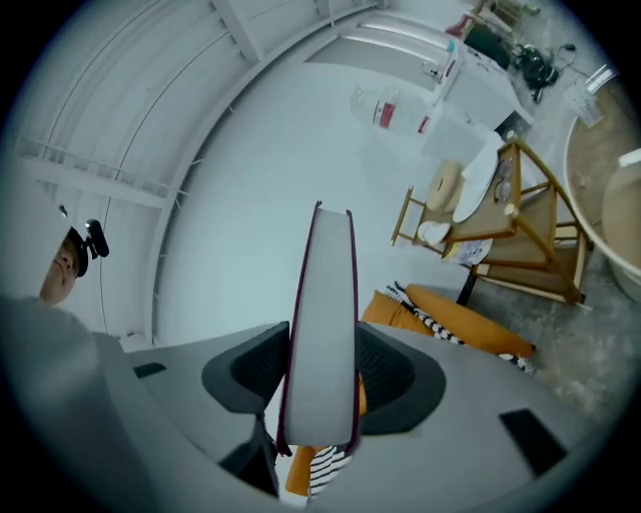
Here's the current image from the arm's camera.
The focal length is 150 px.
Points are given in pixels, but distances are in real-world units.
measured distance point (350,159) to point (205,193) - 1.412 m.
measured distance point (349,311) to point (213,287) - 1.529 m.
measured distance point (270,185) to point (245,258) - 0.616 m.
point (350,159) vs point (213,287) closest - Point (350,159).
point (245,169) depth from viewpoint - 1.185 m.
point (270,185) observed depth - 1.134 m.
